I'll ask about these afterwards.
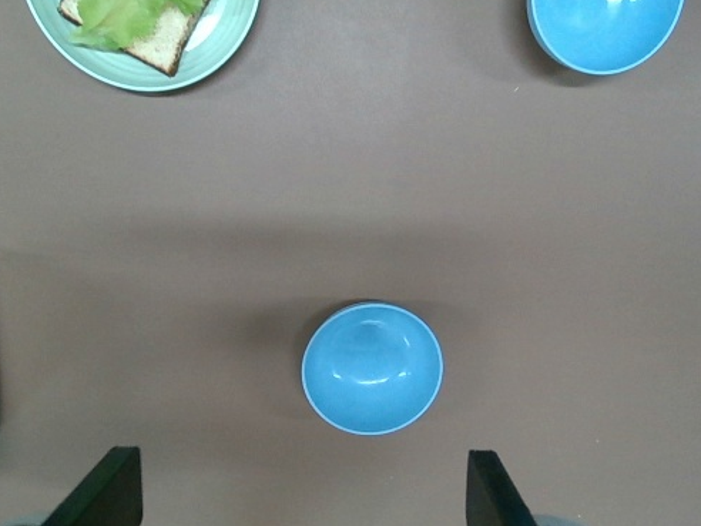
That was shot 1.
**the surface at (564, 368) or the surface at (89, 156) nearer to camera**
the surface at (89, 156)

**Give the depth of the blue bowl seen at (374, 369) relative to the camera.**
56.9 cm

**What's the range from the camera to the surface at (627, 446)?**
63.0 cm

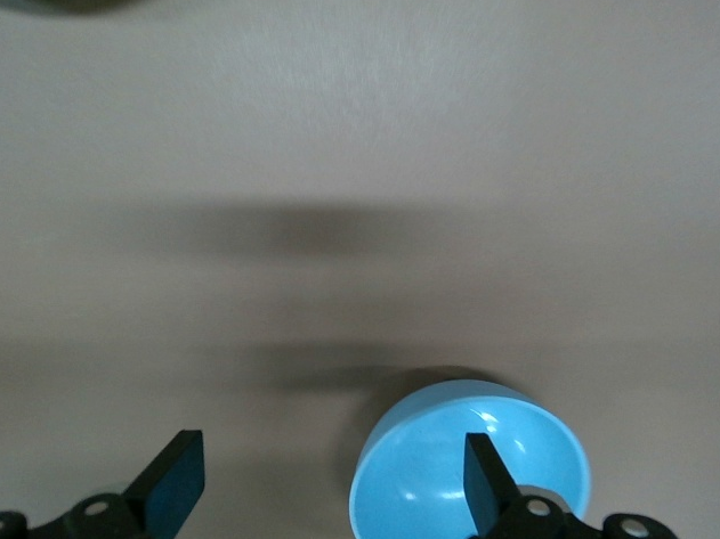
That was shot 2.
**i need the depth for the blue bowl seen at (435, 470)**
28.7 cm

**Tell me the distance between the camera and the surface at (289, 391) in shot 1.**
57.9 cm

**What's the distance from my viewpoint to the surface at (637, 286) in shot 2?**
26.6 cm

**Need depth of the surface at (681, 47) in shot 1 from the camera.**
51.8 cm

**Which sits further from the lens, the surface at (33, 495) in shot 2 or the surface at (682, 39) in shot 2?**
the surface at (33, 495) in shot 2

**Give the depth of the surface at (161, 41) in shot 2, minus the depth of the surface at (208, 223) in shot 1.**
-31.3 cm

